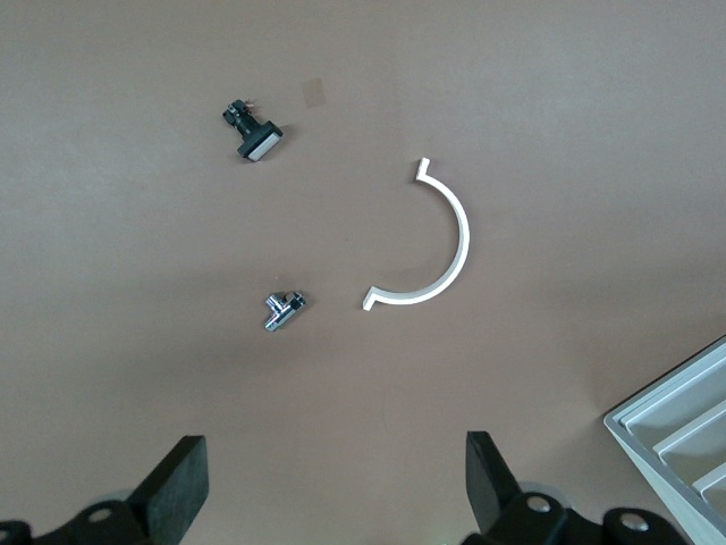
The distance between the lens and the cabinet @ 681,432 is 50.5 centimetres.
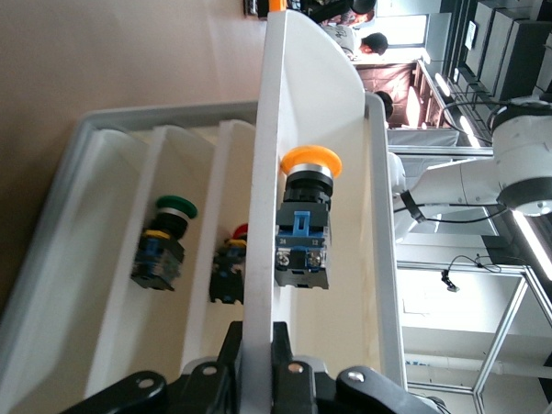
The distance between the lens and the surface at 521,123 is 60.2 centimetres.
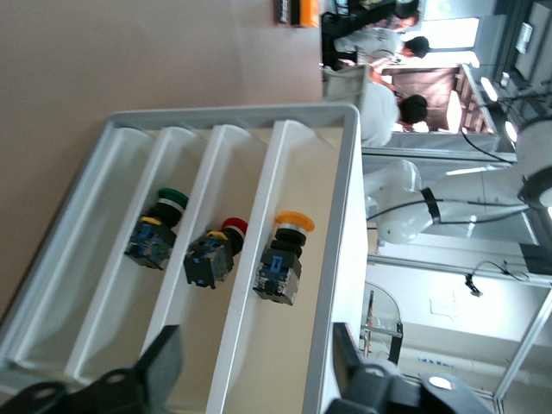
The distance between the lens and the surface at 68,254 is 33.1 centimetres.
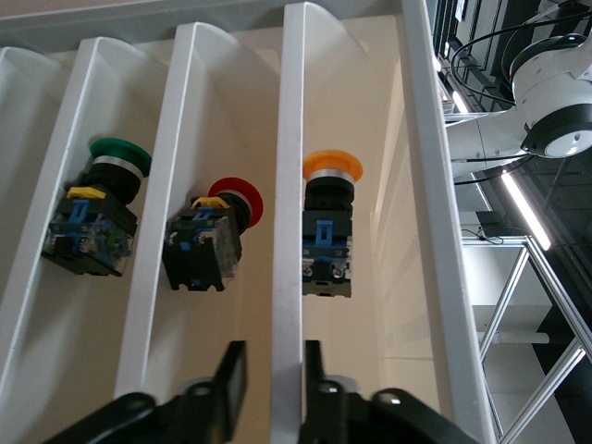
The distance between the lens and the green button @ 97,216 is 19.2 centimetres.
